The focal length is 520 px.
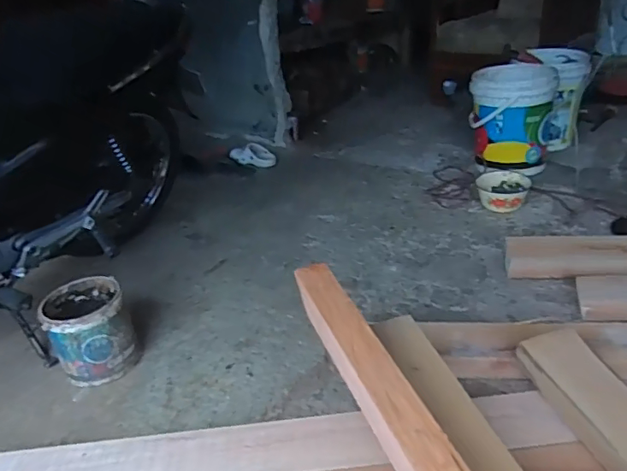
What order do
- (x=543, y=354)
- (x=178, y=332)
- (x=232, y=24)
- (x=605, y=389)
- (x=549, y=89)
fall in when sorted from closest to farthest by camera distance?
(x=605, y=389), (x=543, y=354), (x=178, y=332), (x=549, y=89), (x=232, y=24)

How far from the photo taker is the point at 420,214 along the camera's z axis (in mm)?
1786

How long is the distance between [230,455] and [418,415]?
0.417 meters

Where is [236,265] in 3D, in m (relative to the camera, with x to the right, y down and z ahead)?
(-0.238, 0.093, 1.608)

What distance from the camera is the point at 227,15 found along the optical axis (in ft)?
7.739

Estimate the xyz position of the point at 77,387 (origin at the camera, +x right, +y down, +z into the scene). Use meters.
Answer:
(-0.551, 0.356, 1.224)

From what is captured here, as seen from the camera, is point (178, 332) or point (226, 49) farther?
point (226, 49)

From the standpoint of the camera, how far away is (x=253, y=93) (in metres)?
2.557

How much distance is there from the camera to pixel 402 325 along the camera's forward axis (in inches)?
38.45

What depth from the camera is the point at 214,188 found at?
7.129 feet

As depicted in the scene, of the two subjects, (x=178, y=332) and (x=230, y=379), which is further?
(x=178, y=332)

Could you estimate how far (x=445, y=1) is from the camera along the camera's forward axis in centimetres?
265.0

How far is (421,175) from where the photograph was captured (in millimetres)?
2062

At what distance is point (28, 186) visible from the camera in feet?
4.325

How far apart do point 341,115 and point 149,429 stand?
205.8 cm

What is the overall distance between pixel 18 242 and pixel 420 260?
110.0 cm

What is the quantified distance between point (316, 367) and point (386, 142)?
4.726 feet

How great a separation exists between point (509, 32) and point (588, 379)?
7.048 ft

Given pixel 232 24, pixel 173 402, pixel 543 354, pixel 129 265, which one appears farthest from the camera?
pixel 232 24

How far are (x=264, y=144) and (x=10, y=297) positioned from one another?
1.401m

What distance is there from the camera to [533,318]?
4.153ft

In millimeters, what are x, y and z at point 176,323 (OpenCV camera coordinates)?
(-366, 236, 1397)

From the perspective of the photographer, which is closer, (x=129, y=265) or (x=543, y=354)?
(x=543, y=354)
